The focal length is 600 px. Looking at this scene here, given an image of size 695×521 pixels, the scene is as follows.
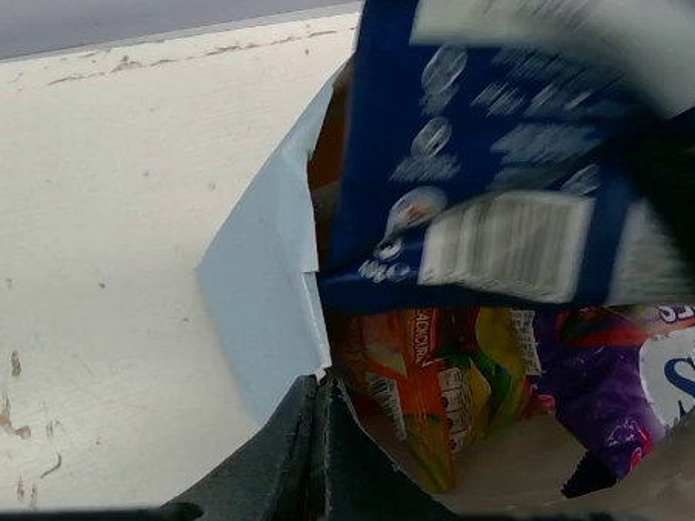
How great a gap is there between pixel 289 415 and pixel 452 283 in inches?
2.39

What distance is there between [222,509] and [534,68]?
0.334 feet

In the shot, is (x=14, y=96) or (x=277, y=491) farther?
(x=14, y=96)

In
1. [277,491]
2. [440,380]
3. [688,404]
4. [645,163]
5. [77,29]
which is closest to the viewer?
[277,491]

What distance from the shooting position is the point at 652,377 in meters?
0.183

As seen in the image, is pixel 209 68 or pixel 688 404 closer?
pixel 688 404

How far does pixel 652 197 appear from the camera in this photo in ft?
0.446

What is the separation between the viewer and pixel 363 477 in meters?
0.084

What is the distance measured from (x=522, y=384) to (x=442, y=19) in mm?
135

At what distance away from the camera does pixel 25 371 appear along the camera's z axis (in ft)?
1.189

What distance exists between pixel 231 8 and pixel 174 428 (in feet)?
0.982

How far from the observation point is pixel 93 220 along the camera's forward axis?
393 millimetres

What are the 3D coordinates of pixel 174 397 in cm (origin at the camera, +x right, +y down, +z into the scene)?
(-11.0, 8.7, 37.7)

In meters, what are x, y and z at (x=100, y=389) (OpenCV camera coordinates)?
(-0.153, 0.080, 0.369)

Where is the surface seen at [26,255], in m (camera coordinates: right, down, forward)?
(-0.202, -0.003, 0.378)

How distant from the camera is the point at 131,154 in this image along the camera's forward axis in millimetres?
409

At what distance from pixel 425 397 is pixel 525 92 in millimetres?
123

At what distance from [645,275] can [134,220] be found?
0.331 meters

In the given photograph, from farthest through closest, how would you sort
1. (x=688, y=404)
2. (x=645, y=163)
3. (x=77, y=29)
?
1. (x=77, y=29)
2. (x=688, y=404)
3. (x=645, y=163)

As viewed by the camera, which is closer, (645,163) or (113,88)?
(645,163)

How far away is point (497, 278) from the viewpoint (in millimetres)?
153

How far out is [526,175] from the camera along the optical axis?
0.142 meters

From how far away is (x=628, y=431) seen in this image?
0.178 meters
